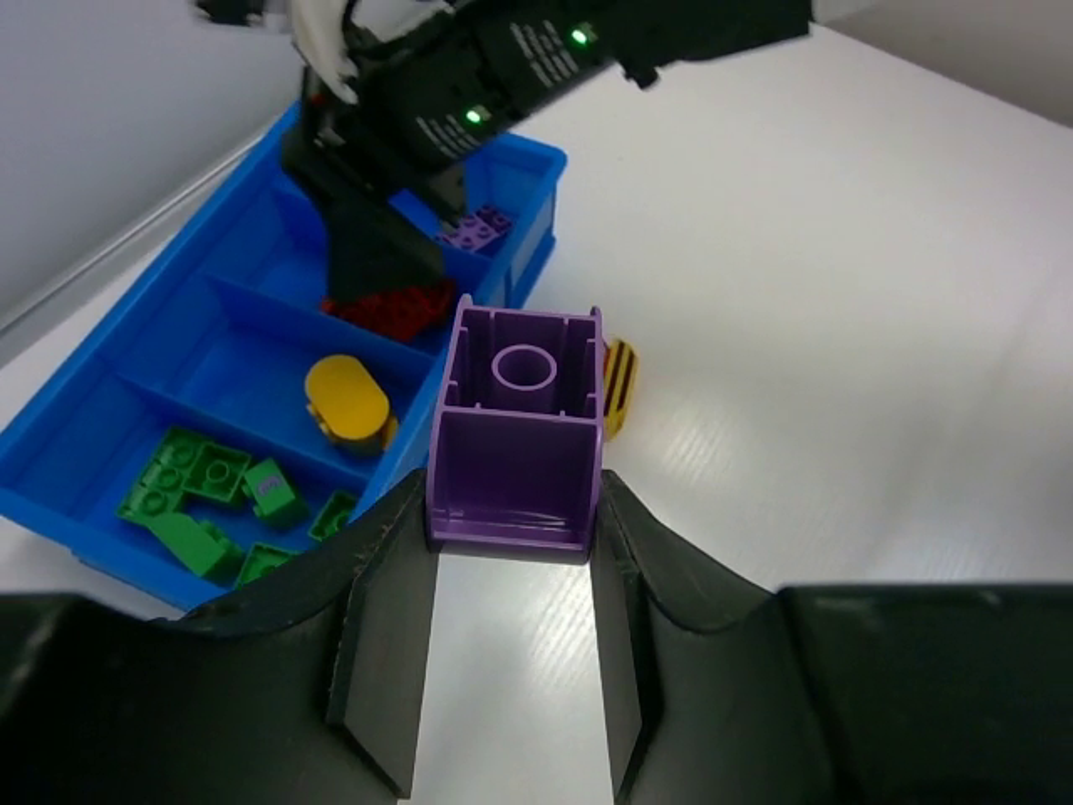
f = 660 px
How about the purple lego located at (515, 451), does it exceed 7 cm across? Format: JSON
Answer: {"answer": false}
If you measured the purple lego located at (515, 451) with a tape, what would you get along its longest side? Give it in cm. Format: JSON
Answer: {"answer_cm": 5}
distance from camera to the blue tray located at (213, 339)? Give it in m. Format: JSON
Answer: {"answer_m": 0.45}
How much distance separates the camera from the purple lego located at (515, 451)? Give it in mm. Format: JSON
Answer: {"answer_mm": 125}
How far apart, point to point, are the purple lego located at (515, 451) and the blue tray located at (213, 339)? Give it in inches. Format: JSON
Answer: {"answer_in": 16}
